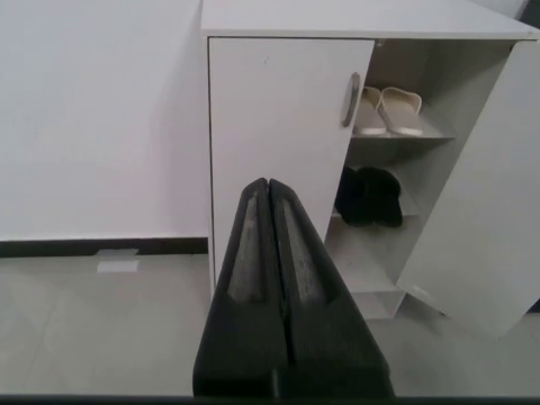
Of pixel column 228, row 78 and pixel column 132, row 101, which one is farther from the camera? Probably pixel column 132, row 101.
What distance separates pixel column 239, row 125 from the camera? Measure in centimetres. I'd estimate 57.1 cm.
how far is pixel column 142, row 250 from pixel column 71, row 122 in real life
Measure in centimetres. I'd say 40.8 cm.
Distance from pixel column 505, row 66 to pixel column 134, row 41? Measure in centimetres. They're about 62.7 cm apart.
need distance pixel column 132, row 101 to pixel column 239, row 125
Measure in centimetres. That's roughly 31.7 cm.
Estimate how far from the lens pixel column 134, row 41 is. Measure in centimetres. The depth is 67.9 cm.
